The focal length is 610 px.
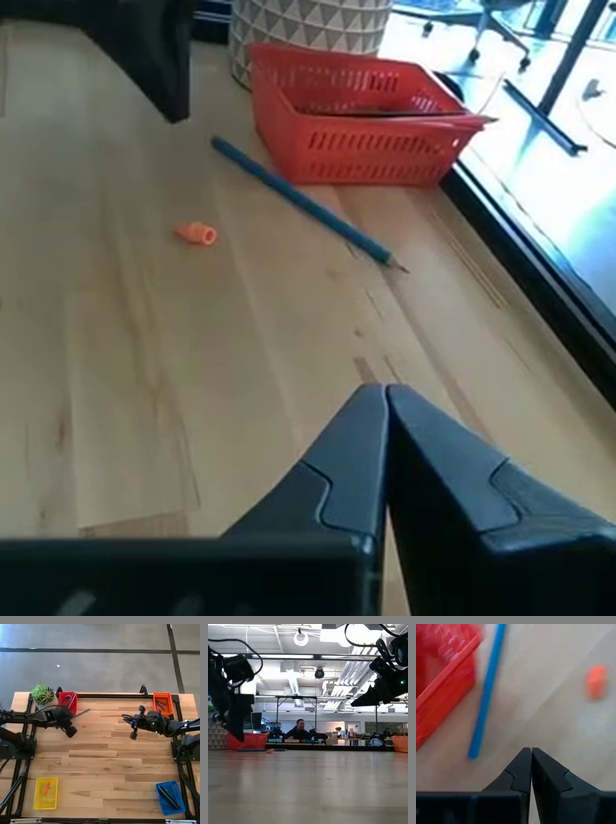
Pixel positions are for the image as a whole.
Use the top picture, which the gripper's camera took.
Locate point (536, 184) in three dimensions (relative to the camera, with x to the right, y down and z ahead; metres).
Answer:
(0.960, -0.516, 2.521)

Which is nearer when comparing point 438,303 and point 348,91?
point 438,303

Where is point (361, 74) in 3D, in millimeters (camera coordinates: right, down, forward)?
(44, -188, 488)

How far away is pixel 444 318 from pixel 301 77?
0.231 meters

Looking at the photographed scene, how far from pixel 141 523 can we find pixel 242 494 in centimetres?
4.0

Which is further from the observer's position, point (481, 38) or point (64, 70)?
point (481, 38)

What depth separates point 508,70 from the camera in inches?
135.29

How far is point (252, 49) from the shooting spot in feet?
1.439

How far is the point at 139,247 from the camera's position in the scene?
13.38 inches

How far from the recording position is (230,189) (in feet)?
1.327

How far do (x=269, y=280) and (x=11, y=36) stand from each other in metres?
0.326

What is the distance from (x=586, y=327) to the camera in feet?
1.159

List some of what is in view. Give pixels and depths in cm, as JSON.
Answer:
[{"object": "pencil", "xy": [293, 196], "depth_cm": 40.9}, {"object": "crayon", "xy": [199, 233], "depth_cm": 35.8}]

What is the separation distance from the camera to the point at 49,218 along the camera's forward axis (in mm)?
340

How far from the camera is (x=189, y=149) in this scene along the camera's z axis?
42.8cm

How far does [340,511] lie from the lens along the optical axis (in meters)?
0.063

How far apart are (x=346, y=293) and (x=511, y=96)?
3298 mm

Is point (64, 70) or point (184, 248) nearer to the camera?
point (184, 248)
